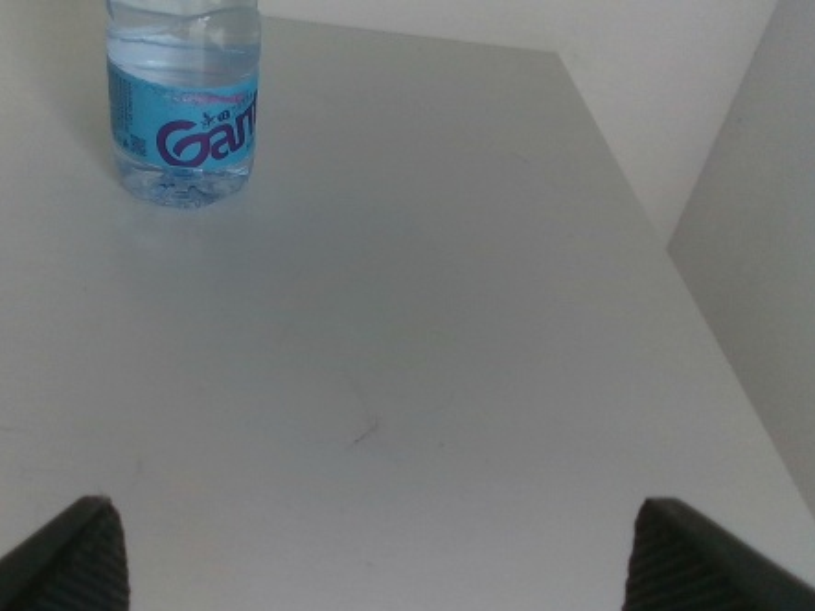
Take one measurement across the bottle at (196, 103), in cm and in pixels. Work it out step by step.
Real span ~ 6.3 cm
Edge pixels: (111, 103), (256, 103)
Span in pixels = 256 - 111 = 145 px
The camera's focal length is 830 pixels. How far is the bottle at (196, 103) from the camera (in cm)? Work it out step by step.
Depth = focal length * real span / span in pixels = 830 * 6.3 / 145 = 36.1 cm
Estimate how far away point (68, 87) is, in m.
0.479
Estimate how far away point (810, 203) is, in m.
0.531
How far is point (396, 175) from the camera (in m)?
0.448
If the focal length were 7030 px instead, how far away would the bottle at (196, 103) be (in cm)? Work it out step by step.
Depth = focal length * real span / span in pixels = 7030 * 6.3 / 145 = 305.4 cm
